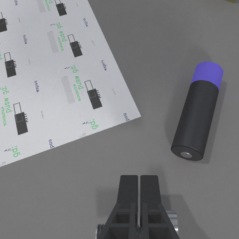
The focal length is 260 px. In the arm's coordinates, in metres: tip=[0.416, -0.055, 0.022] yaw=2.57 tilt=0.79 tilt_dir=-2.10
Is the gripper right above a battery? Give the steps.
Battery: pixel (197, 112)
Where the gripper would land if lowered straight down: (140, 196)
Error right in the picture ≈ 0.036 m
Error up in the picture ≈ 0.048 m
Picture right, in the arm's axes = (cos(yaw), sin(yaw)) = (cos(2.57), sin(2.57)) = (-0.841, 0.541)
Picture up, in the arm's axes = (-sin(yaw), cos(yaw)) = (-0.541, -0.841)
Move = error right × picture right + error up × picture up = 0.036 × (-0.841, 0.541) + 0.048 × (-0.541, -0.841) = (-0.056, -0.021) m
New position = tip + move = (0.416, -0.055) + (-0.056, -0.021) = (0.360, -0.076) m
Length of the move = √((-0.056)² + (-0.021)²) = 0.060 m
Lined up (within 0.02 m)? 0.060 ≥ 0.02, so no
